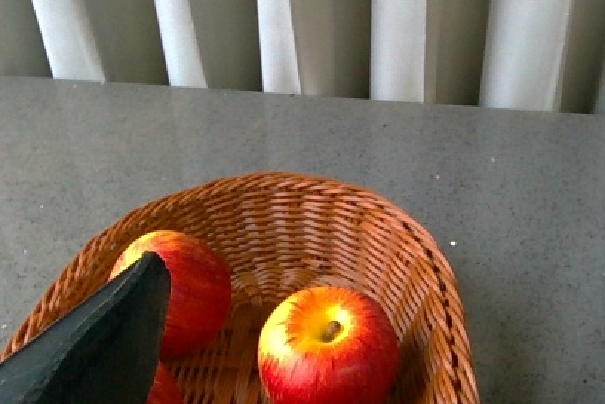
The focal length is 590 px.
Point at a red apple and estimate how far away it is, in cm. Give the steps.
Location: (328, 345)
Edges: (258, 359), (398, 359)
Span in pixels = 398 − 258 = 140 px
Real span ≈ 7.0 cm
Depth = focal length × real span ÷ span in pixels = 590 × 7.0 ÷ 140 = 29.5 cm
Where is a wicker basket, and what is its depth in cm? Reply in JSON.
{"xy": [288, 230], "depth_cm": 43.4}
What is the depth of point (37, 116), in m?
0.68
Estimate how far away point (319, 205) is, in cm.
42.3
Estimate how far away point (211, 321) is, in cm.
33.4
